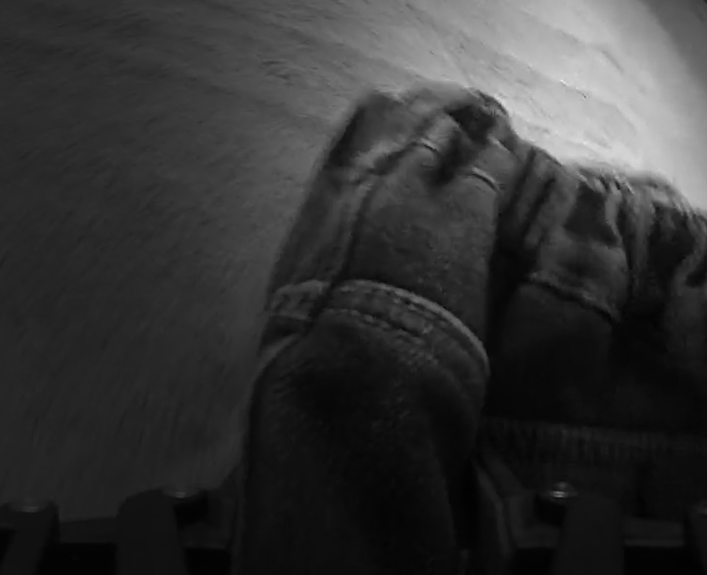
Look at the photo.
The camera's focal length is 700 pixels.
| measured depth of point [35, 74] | 0.212 m. |
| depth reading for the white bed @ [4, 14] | 0.213 m. |
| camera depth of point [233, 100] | 0.262 m. |
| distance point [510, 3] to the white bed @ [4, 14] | 0.369 m. |
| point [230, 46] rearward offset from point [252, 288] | 0.045 m. |
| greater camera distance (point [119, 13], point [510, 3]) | Point [510, 3]. |
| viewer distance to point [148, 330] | 0.200 m. |
